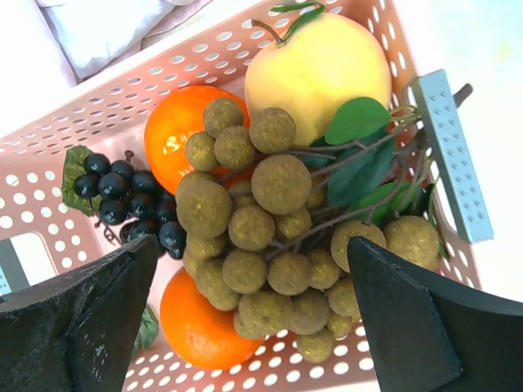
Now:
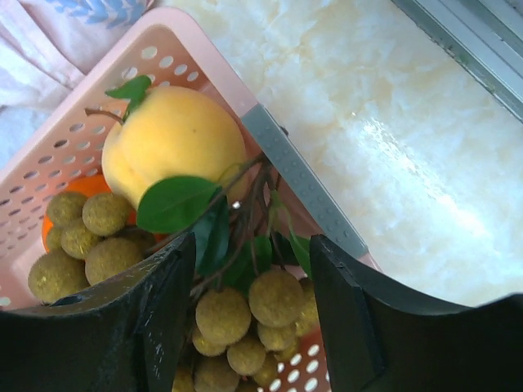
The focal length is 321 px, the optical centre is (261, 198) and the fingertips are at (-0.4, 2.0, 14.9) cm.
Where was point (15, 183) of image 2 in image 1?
[137, 74]
